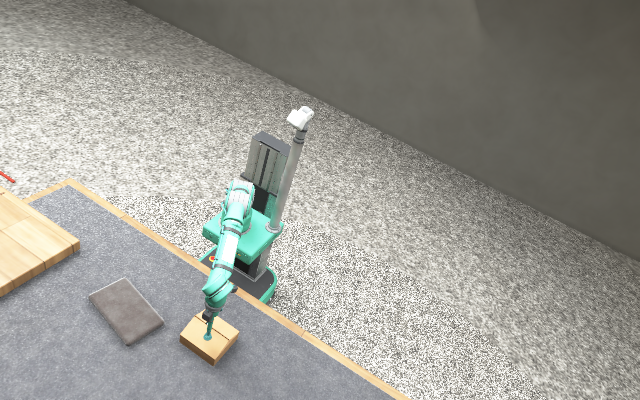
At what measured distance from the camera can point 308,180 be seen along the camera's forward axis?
4039 millimetres

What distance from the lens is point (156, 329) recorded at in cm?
169.1

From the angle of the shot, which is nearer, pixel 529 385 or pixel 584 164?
pixel 529 385

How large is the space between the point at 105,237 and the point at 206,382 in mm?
879

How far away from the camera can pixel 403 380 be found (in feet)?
8.716

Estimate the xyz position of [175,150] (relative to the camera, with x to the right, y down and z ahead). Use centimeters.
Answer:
(-133.4, -45.7, 380.9)

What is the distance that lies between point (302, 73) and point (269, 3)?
937 millimetres

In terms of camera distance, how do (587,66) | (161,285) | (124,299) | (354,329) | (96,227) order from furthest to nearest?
(587,66) → (354,329) → (96,227) → (161,285) → (124,299)

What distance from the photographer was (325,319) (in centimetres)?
284.7

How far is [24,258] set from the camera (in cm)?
170.1

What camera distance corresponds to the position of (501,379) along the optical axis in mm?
2879

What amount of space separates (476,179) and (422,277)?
211.5 cm

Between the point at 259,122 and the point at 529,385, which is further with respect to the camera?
the point at 259,122

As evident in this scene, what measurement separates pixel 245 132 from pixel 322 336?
2.447 metres

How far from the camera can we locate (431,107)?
4885 mm

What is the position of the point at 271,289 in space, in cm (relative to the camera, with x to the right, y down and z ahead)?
(-30.4, 56.2, 258.9)

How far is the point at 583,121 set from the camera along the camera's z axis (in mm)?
4246

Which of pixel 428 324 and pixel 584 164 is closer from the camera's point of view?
pixel 428 324

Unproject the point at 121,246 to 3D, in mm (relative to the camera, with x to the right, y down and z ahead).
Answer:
(-946, 222, 1966)

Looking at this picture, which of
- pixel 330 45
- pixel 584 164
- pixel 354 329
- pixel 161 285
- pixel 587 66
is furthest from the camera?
pixel 330 45

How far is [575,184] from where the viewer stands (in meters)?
4.558

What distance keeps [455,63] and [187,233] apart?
3.372 m

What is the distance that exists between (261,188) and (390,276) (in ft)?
5.253
